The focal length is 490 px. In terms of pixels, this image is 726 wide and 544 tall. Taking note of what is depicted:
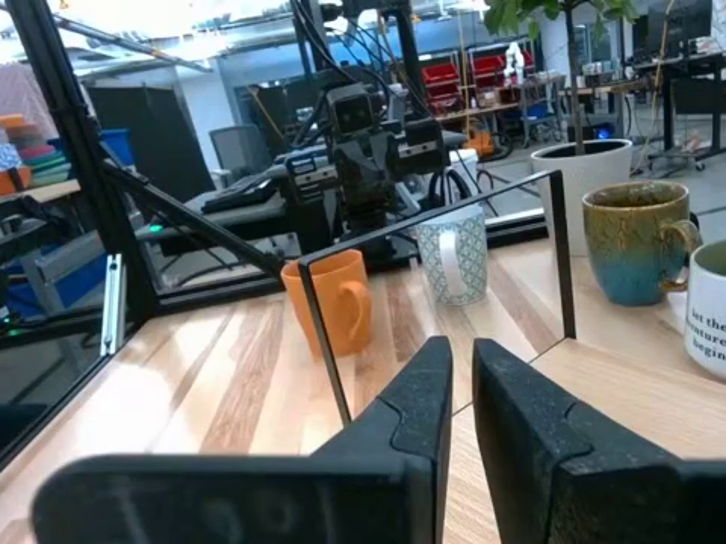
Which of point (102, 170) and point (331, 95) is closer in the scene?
point (331, 95)

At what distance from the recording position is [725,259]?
36.5cm

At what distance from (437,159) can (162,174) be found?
3766mm

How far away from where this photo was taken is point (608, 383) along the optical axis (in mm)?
304

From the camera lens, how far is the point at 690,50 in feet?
13.634

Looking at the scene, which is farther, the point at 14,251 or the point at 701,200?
the point at 701,200

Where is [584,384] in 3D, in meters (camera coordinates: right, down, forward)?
(0.147, 0.075, 0.309)

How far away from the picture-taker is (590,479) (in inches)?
1.96

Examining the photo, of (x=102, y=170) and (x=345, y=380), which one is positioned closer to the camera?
(x=345, y=380)

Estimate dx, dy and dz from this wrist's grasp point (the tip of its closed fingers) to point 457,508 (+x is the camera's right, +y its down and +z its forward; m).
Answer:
(0.025, 0.099, 0.132)

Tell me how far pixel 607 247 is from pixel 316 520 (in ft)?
1.632

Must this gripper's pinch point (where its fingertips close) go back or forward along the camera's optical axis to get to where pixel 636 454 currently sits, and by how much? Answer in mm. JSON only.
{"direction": "back", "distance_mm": 53}

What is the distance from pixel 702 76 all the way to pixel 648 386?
5257 millimetres

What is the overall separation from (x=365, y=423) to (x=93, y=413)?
0.559m

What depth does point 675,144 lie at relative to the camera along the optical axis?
4.682m

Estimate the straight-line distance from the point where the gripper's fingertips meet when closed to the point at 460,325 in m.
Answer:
0.437

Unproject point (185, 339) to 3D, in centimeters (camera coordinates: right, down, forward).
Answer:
(-23.3, 9.0, 67.7)

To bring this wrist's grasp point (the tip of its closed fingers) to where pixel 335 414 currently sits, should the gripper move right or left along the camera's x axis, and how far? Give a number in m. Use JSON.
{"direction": "left", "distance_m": 0.046}

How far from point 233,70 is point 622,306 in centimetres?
499.2

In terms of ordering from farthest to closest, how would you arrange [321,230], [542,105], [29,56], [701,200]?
[542,105]
[701,200]
[321,230]
[29,56]

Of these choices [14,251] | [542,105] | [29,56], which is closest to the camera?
[29,56]

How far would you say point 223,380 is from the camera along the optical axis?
21.18 inches

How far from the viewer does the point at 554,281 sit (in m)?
0.587

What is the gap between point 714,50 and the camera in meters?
4.113

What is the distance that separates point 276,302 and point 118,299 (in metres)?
0.216

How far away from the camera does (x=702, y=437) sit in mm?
240

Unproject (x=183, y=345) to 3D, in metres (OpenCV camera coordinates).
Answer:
(-0.227, 0.095, 0.655)
